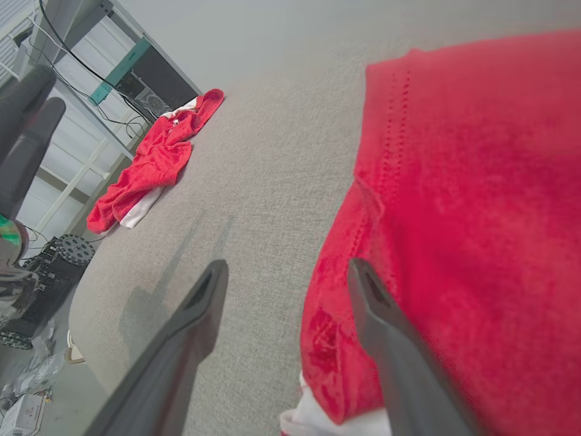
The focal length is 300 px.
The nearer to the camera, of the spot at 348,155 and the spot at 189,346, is the spot at 189,346.
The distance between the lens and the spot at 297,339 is 13 cm.
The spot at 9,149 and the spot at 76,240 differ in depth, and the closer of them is the spot at 9,149.
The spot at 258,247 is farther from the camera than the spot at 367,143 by 7 cm.
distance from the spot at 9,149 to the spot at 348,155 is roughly 17 cm
